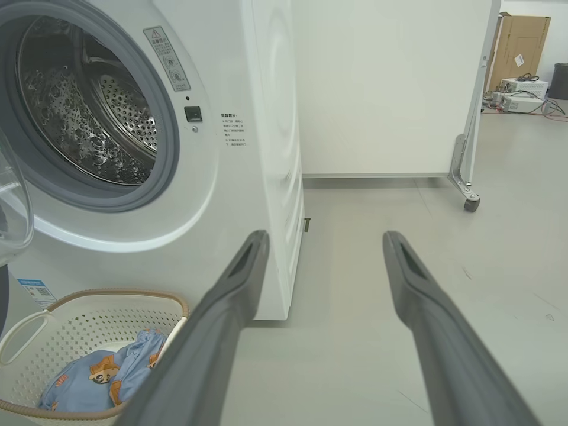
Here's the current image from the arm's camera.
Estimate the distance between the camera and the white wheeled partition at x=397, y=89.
94.5 cm
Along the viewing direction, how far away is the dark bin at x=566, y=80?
219.2 cm
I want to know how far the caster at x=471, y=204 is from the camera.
89.8 cm
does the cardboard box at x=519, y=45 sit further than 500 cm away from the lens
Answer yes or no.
no
